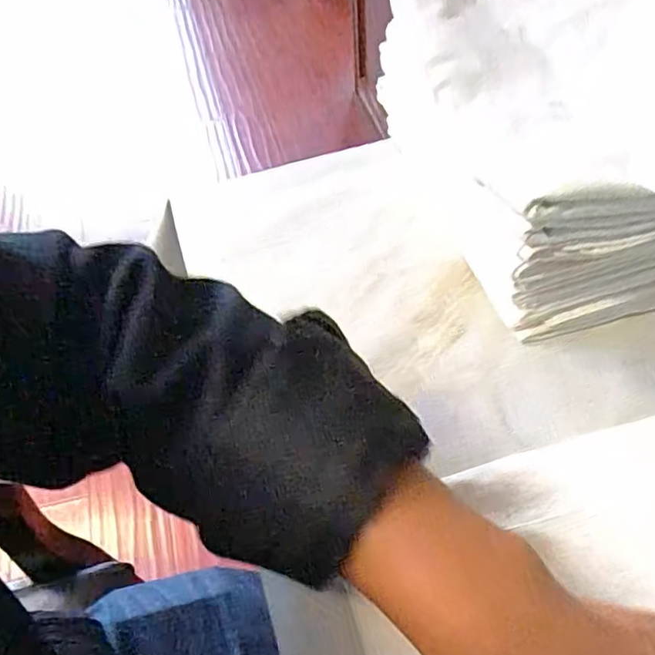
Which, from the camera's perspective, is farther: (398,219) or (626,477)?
(398,219)

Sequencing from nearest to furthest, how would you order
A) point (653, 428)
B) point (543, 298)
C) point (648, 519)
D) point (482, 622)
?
point (482, 622), point (648, 519), point (653, 428), point (543, 298)

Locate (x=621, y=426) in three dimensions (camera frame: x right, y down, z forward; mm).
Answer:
(177, 61, 350)

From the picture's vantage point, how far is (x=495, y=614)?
197 mm

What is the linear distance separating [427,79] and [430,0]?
0.063 m

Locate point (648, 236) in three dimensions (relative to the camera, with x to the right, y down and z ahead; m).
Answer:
(0.191, -0.051, 0.361)

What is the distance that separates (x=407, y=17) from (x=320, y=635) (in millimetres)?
420

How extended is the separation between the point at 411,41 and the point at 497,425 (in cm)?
29.0

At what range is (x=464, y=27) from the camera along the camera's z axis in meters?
0.471

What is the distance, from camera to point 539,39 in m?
0.460

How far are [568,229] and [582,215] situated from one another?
10 mm

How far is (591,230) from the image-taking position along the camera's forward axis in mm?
349

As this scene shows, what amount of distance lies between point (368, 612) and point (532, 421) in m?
0.152

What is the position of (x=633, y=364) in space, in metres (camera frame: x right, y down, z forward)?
(0.198, 0.026, 0.382)

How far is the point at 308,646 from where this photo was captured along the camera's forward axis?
11.81 inches

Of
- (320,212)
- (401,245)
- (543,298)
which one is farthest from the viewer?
(320,212)

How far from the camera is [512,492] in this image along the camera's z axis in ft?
1.066

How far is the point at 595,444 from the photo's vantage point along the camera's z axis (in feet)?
1.126

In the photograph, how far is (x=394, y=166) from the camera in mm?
495

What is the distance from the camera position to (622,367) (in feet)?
1.255

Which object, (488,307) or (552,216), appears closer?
(552,216)

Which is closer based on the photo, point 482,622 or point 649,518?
point 482,622

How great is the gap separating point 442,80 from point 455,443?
0.254 m
